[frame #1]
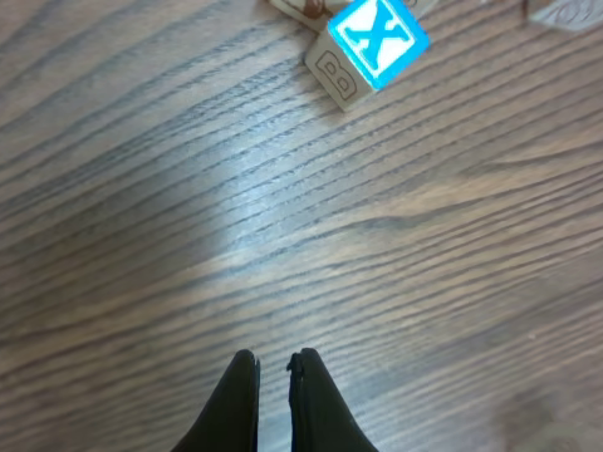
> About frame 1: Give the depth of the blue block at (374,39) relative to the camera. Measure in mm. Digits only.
145
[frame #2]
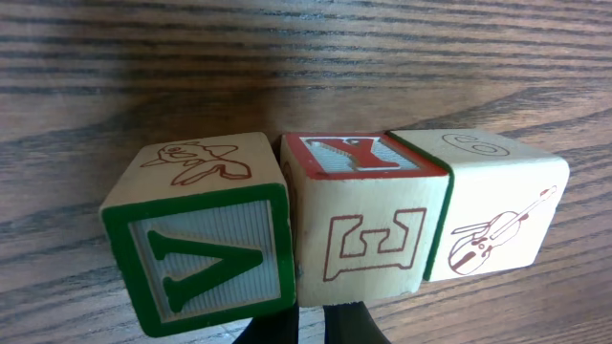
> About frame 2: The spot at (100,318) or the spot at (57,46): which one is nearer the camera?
spot at (57,46)
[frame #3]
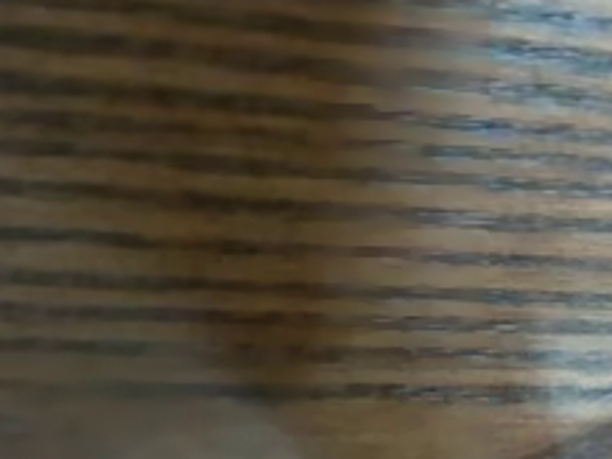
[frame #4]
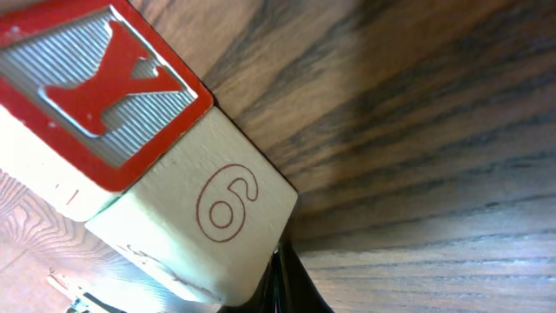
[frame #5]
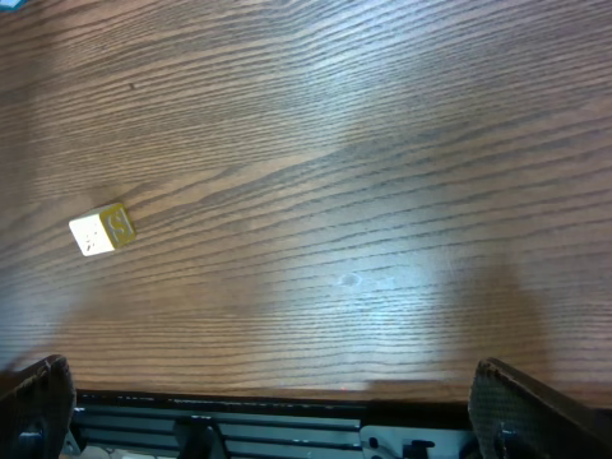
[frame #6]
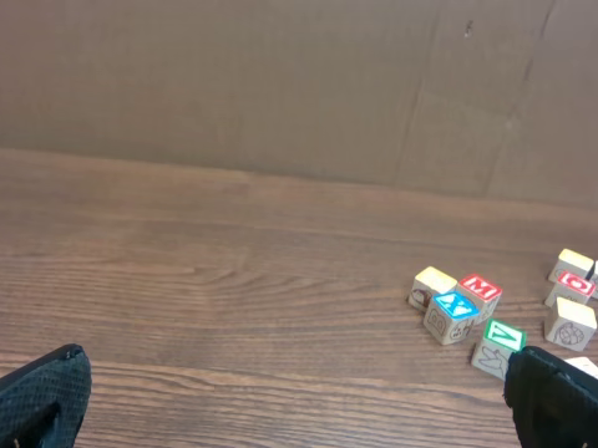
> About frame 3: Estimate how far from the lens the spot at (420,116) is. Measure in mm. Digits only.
73
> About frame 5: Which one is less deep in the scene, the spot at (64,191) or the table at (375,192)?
table at (375,192)
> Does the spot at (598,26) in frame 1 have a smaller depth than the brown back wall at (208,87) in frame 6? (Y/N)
Y.
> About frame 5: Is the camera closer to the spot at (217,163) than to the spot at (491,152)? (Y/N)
N.
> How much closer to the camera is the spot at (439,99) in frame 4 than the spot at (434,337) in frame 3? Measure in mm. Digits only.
34
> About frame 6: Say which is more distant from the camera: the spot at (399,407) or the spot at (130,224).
spot at (130,224)
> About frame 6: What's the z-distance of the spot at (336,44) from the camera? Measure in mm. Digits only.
537
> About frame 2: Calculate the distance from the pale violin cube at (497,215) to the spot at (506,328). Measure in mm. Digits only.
105
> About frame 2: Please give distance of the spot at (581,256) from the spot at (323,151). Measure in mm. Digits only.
133
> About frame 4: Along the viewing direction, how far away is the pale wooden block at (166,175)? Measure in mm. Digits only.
52
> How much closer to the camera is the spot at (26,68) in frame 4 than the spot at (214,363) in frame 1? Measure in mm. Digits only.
121
